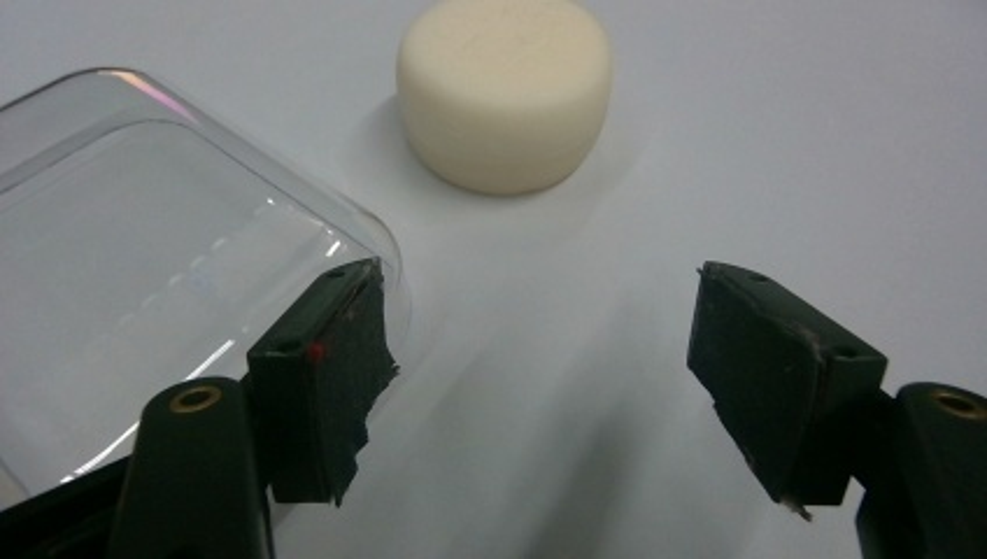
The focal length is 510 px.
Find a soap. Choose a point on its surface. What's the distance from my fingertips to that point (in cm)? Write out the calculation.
Where the fingertips would meet: at (536, 313), depth ~ 11.4 cm
Soap: at (503, 89), depth ~ 13.3 cm
Ahead = object depth - fingertip depth = 13.3 - 11.4 = 1.9 cm
Right of the fingertips ~ -0.7 cm
Down from the fingertips ~ -5.8 cm
Distance = sqrt(ahead**2 + right**2 + down**2) = sqrt(1.9**2 + (-0.7)**2 + (-5.8)**2) = 6.1 cm
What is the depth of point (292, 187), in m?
0.162
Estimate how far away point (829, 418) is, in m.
0.067
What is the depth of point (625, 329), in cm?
13.9
